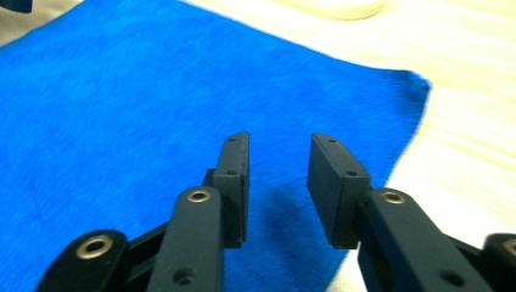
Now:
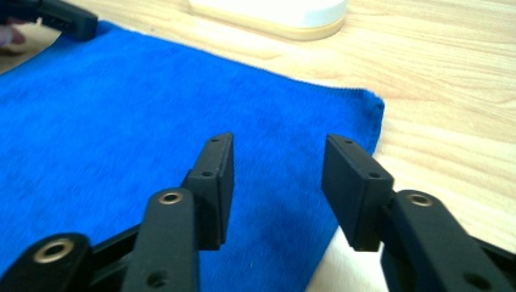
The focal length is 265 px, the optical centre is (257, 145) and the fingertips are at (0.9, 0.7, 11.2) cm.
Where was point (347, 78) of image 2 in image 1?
[390, 58]
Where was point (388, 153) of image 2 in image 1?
[429, 137]
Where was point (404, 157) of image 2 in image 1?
[444, 142]
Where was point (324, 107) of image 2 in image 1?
[364, 88]
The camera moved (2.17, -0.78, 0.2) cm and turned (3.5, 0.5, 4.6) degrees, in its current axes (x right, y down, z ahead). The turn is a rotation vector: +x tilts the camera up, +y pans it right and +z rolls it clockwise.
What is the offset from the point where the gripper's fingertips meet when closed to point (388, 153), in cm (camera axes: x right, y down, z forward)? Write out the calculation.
Same point in image 1: (429, 137)
Lens distortion: small
With the camera's turn undone = (429, 137) rotated by (-3.5, -0.5, -4.6) degrees = (425, 140)
Parallax in x = 425 - 388 = 37 px
Pixels from centre = 425 - 257 = 168 px
Depth = (focal length * move right - pixels from centre * move ahead) / parallax = (265 * 2.17 - 168 * 0.2) / 37 = (575.05 - 33.6) / 37 = 541.45 / 37 = 14.6 cm
Right of the camera = (x - centre x) * depth / focal length = (388 - 257) * 14.6 / 265 = 7.2 cm
Down from the camera = (y - centre y) * depth / focal length = (153 - 145) * 14.6 / 265 = 0.4 cm
Offset = (right, down, depth) - fingertips = (7.2, 0.4, 14.6) - (0.9, 0.7, 11.2) = (6.3, -0.3, 3.4) cm
Between the fingers? no
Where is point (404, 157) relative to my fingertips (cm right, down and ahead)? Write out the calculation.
Same point in image 1: (444, 142)
Lens distortion: small
With the camera's turn undone = (444, 142) rotated by (-3.5, -0.5, -4.6) degrees = (440, 143)
Parallax in x = 440 - 404 = 36 px
Pixels from centre = 440 - 257 = 183 px
Depth = (focal length * move right - pixels from centre * move ahead) / parallax = (265 * 2.17 - 183 * 0.2) / 36 = (575.05 - 36.6) / 36 = 538.45 / 36 = 15.0 cm
Right of the camera = (x - centre x) * depth / focal length = (404 - 257) * 15.0 / 265 = 8.3 cm
Down from the camera = (y - centre y) * depth / focal length = (157 - 145) * 15.0 / 265 = 0.7 cm
Offset = (right, down, depth) - fingertips = (8.3, 0.7, 15.0) - (0.9, 0.7, 11.2) = (7.4, 0.0, 3.8) cm
Between the fingers? no
